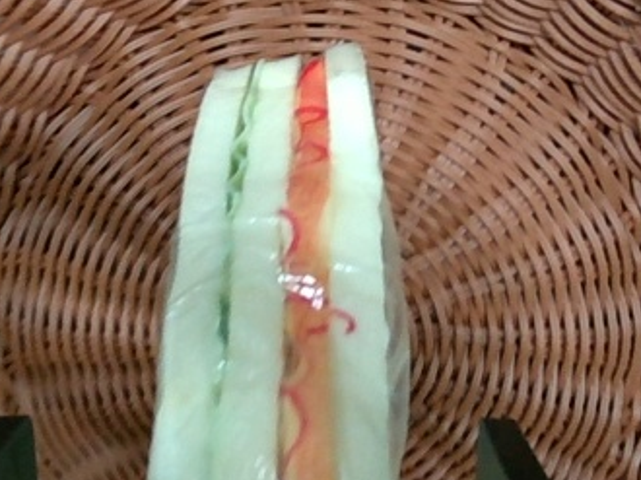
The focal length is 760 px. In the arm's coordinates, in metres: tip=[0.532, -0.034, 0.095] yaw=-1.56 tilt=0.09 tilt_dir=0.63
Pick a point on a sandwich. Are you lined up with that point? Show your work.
Sandwich: at (280, 374)
Going straight down, the gripper lands at: (262, 430)
Offset right in the picture ≈ 0.005 m
Offset up in the picture ≈ 0.015 m
Picture right, in the arm's axes = (cos(yaw), sin(yaw)) = (cos(-1.56), sin(-1.56)) = (0.011, -1.000)
Picture up, in the arm's axes = (-sin(yaw), cos(yaw)) = (1.000, 0.011)
Move = offset right · picture right + offset up · picture up = 0.005 · (0.011, -1.000) + 0.015 · (1.000, 0.011) = (0.015, -0.005) m
Target = tip + move = (0.532, -0.034) + (0.015, -0.005) = (0.547, -0.039) m
Distance to move = √(0.015² + (-0.005)²) = 0.016 m
Lined up (within 0.02 m)? 0.016 < 0.02, so yes
